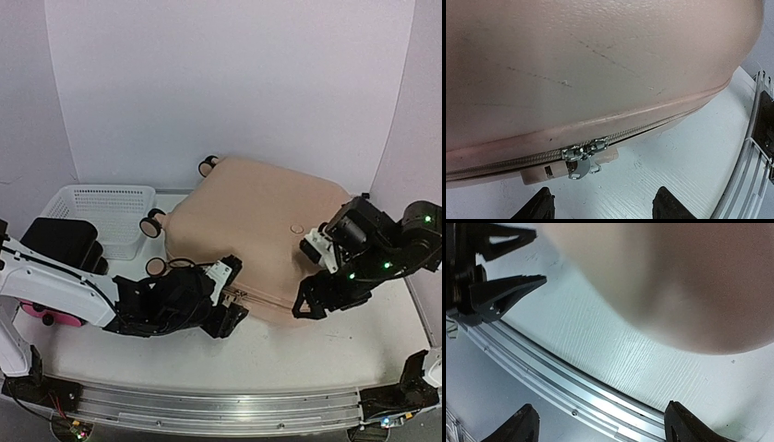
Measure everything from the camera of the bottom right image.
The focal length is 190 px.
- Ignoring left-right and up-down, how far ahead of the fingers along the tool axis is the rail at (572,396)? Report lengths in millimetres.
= 162
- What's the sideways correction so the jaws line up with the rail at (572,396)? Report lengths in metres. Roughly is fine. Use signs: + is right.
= -0.05
